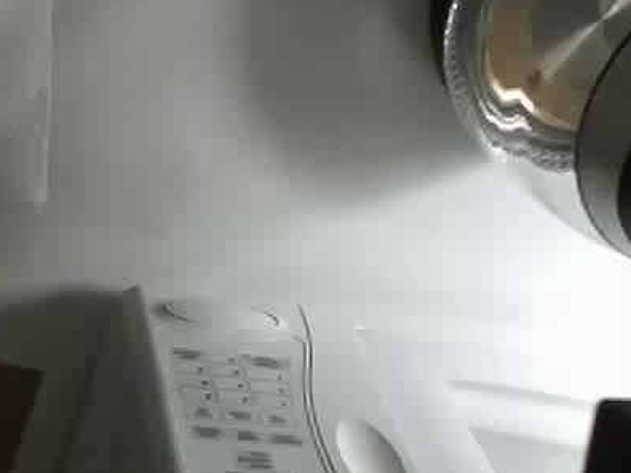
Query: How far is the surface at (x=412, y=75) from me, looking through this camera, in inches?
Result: 25.7 inches
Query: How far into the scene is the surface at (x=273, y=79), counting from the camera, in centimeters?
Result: 63.5 centimeters
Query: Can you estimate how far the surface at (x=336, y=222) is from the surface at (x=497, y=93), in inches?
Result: 4.6 inches
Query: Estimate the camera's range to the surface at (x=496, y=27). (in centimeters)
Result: 60.9 centimeters
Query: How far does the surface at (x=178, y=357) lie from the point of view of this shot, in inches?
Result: 23.4 inches
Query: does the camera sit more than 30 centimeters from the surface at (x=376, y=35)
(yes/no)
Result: Yes
